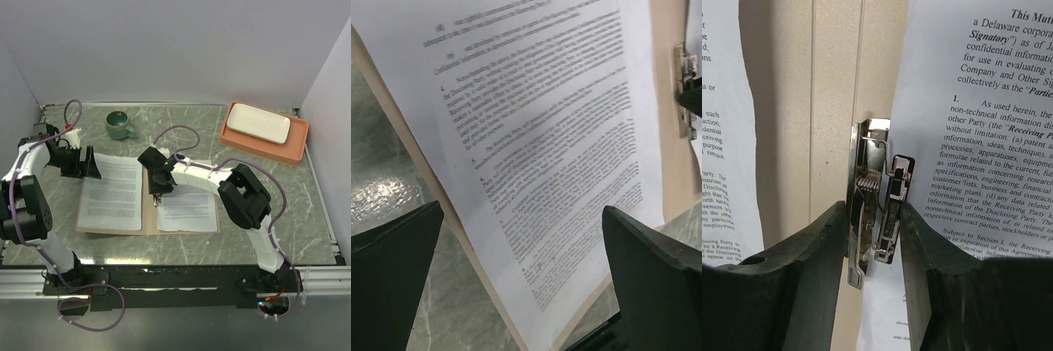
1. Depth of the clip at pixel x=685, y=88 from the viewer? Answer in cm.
Around 28.0 centimetres
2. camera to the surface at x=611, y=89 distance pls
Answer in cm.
Around 25.3 centimetres
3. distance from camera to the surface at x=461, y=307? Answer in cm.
Around 26.5 centimetres
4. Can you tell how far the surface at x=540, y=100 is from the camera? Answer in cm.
Around 22.8 centimetres
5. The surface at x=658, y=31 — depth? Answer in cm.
Around 25.4 centimetres
